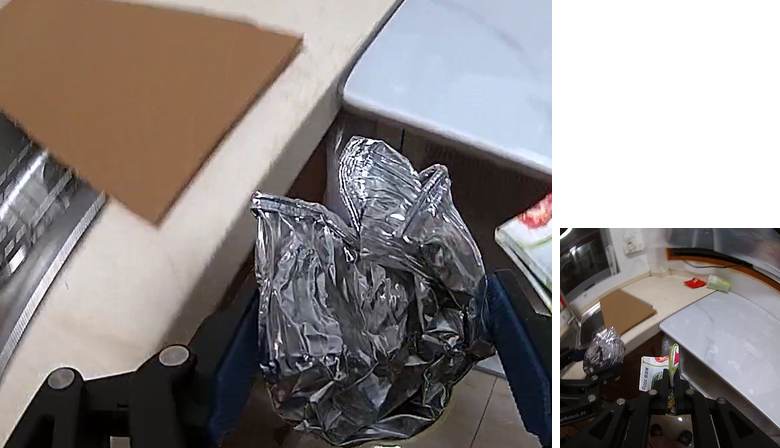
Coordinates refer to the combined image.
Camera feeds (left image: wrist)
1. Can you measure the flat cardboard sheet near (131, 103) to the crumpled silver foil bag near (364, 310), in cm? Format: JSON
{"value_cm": 24.1}
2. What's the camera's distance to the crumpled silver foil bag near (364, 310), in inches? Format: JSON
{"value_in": 3.7}
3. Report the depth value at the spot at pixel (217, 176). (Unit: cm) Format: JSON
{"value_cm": 23.7}
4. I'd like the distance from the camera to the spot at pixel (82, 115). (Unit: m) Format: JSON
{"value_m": 0.278}
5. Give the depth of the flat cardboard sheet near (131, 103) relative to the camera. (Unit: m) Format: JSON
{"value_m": 0.271}
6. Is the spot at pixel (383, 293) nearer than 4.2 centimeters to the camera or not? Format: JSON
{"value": false}
